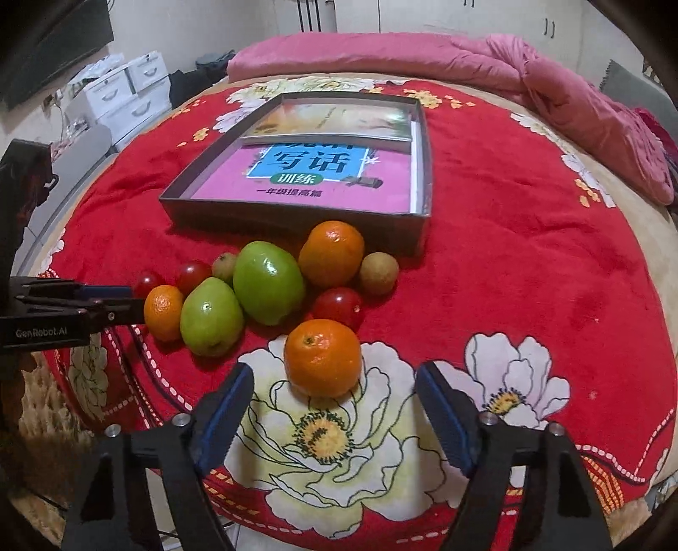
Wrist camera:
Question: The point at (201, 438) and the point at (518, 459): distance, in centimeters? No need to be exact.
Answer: 10

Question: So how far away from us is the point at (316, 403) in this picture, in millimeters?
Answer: 130

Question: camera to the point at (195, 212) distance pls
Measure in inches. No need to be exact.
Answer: 7

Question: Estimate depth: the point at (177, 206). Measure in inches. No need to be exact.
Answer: 7

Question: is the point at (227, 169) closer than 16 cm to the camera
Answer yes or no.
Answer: no

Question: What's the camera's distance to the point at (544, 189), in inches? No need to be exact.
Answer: 8

